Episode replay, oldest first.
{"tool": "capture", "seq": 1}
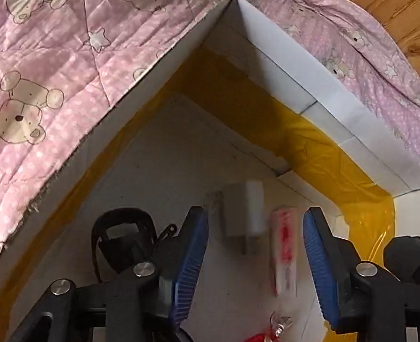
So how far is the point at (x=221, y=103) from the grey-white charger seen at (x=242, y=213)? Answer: Roughly 9 cm.
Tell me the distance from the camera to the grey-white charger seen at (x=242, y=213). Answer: Looks like 22 cm.
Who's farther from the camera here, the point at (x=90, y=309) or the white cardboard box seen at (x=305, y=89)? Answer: The white cardboard box seen at (x=305, y=89), I'd say.
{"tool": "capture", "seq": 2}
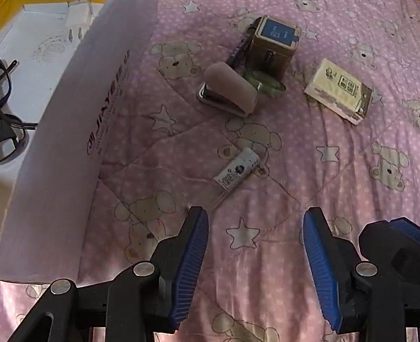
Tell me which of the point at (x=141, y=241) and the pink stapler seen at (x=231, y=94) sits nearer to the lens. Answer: The point at (x=141, y=241) is closer to the camera.
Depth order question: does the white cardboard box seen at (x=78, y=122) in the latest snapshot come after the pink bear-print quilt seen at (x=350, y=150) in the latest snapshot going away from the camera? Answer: No
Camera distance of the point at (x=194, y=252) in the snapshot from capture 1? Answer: 10 cm or so.
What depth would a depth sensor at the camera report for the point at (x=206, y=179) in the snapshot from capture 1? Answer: Maybe 24 cm.
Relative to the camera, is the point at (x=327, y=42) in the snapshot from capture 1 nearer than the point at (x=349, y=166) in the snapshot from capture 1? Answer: No
